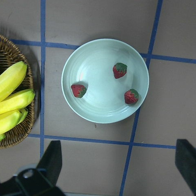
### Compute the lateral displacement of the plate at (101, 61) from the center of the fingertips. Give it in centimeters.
left 2.5 cm

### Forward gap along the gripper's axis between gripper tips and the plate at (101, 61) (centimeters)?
29.3 cm

